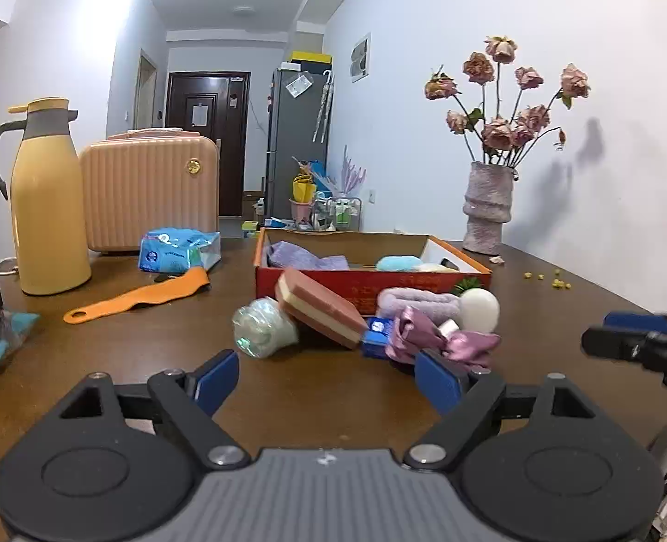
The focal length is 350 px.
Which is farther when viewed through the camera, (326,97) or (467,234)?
(326,97)

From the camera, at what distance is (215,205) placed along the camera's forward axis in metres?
0.66

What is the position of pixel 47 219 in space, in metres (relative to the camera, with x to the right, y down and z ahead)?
(-0.438, -0.078, 0.390)

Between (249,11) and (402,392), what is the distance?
4.37 meters

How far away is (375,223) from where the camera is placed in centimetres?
215.7

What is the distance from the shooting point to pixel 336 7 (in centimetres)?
274.7

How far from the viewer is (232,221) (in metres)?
4.44

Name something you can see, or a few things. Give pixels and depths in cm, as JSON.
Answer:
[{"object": "purple cloth", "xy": [302, 257], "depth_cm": 58.1}, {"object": "pink satin bow", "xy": [441, 338], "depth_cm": 31.9}, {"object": "red cardboard box", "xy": [372, 285], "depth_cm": 43.6}, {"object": "white ball", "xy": [480, 310], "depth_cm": 40.9}, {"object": "orange strap", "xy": [141, 296], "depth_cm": 44.8}, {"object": "brown-and-cream sponge", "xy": [321, 310], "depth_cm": 35.6}]

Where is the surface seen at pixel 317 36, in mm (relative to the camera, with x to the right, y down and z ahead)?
(-174, -2696, 3313)

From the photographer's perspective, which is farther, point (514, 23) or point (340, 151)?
point (340, 151)

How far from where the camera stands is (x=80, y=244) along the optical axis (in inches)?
18.12

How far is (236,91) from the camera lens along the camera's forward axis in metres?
4.28

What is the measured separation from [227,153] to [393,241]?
14.766ft

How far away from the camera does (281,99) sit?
2.94 meters

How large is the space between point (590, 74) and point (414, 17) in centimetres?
123.3

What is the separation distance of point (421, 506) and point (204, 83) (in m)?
5.19

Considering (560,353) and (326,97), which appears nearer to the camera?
(560,353)

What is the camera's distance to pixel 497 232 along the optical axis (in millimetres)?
850
